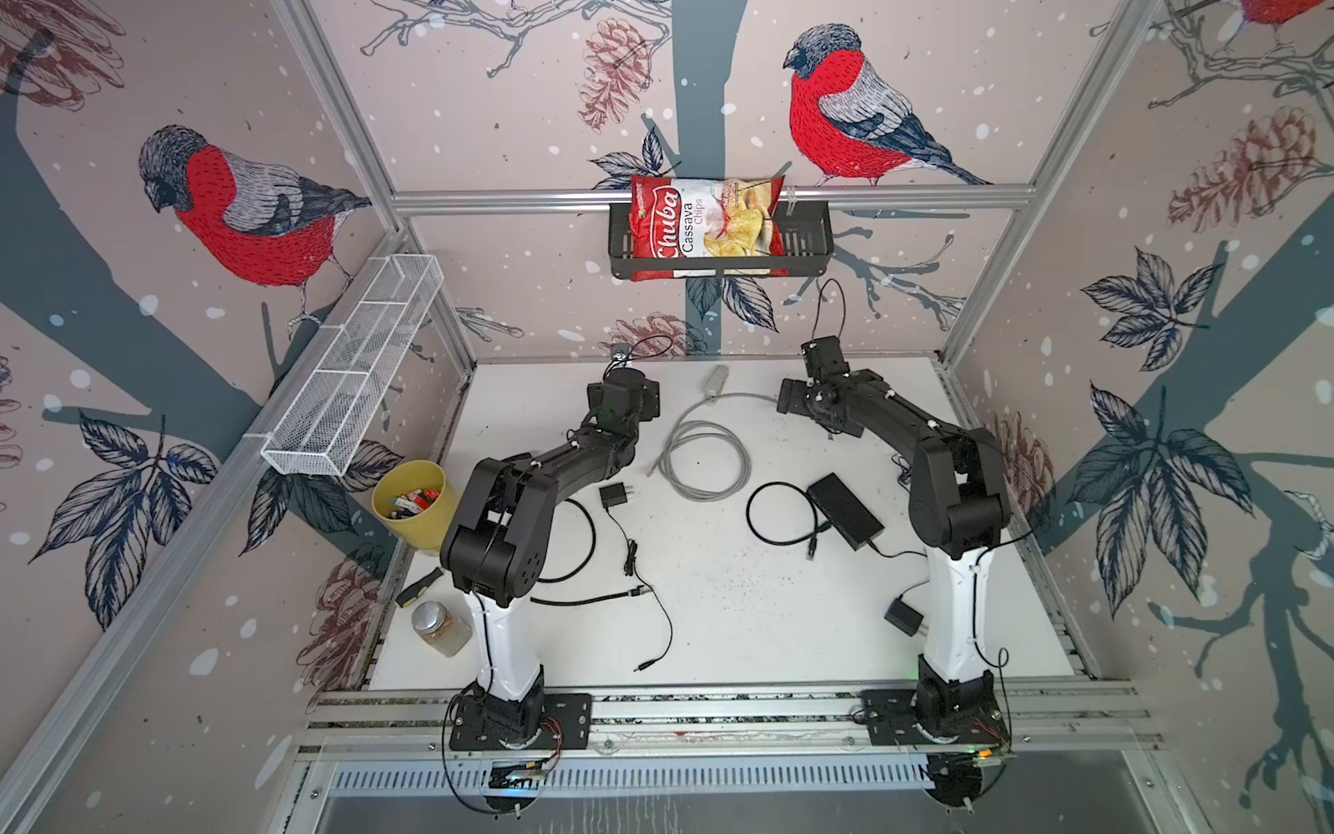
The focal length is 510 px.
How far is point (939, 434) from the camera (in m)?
0.605
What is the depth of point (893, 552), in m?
0.917
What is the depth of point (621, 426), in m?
0.772
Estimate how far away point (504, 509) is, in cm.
56.8
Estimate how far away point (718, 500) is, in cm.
98.2
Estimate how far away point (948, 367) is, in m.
1.272
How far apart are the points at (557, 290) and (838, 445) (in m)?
0.705
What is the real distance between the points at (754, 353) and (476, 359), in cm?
69.9
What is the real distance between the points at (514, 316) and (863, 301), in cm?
81.3
